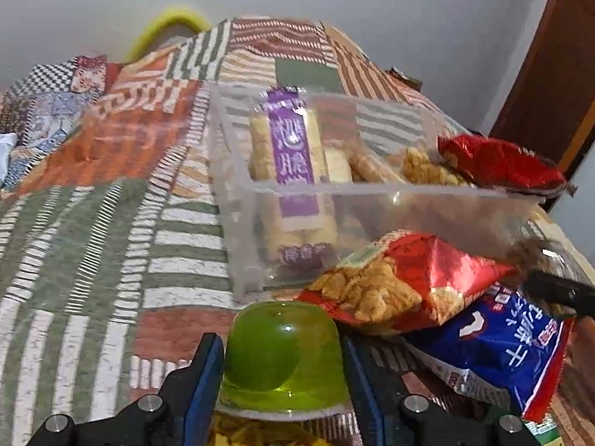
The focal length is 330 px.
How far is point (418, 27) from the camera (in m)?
1.36
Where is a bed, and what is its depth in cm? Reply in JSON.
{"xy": [60, 255], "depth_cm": 17.6}
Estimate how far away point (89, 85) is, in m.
0.69
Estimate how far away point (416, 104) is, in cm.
49.0
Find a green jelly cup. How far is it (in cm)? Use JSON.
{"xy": [283, 356], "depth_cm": 10.6}
